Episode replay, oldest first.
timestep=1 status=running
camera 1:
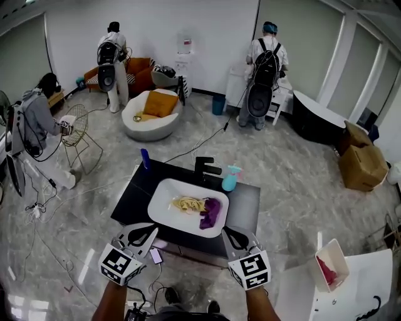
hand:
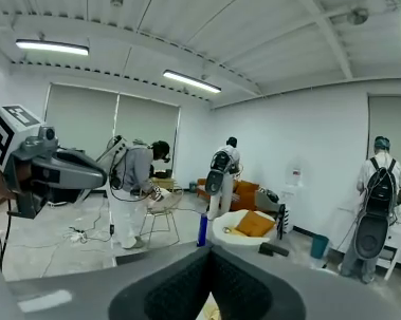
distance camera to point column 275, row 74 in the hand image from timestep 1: 2.75 metres
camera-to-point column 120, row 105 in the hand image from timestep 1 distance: 4.03 metres
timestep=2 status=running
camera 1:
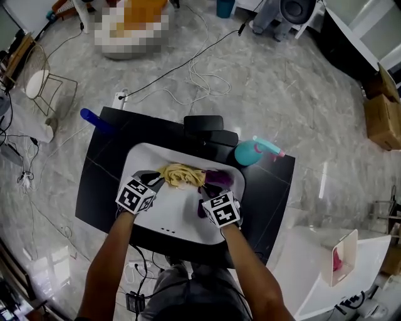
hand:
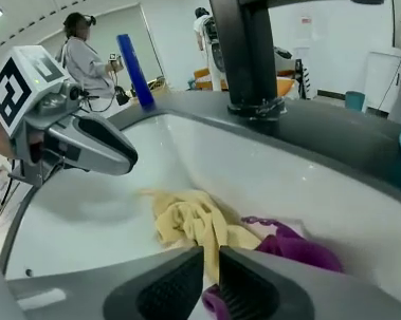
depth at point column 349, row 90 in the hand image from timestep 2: 1.70 metres
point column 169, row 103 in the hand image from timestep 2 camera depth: 0.35 metres
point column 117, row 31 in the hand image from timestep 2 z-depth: 3.04 metres
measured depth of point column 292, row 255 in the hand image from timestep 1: 1.88 metres
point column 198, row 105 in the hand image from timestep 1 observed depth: 5.05 metres
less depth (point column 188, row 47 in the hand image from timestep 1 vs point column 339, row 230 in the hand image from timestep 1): Point column 339, row 230 in the hand image from timestep 1
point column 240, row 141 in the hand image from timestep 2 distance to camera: 0.17 metres
